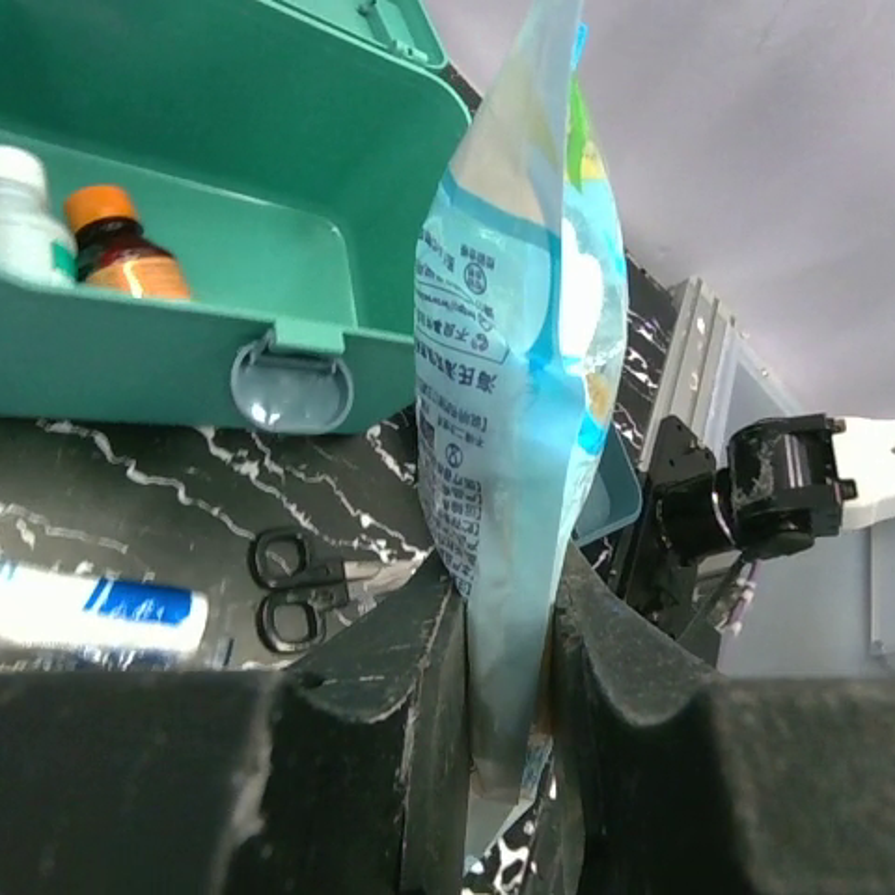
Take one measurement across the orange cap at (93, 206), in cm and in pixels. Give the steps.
Physical size ≈ 2.6 cm
Edge pixels: (66, 212), (128, 199)
Size in pixels = √((128 − 66)² + (212 − 199)²) = 63 px
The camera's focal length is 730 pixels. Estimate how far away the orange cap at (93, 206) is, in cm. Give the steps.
Distance = focal length × physical size ÷ size in pixels = 730 × 2.6 ÷ 63 = 30.1 cm
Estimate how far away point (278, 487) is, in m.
0.376
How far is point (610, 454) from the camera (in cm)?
54.3
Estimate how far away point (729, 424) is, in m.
0.705
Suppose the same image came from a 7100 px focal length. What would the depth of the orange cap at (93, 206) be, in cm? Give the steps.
Distance = focal length × physical size ÷ size in pixels = 7100 × 2.6 ÷ 63 = 293.0 cm
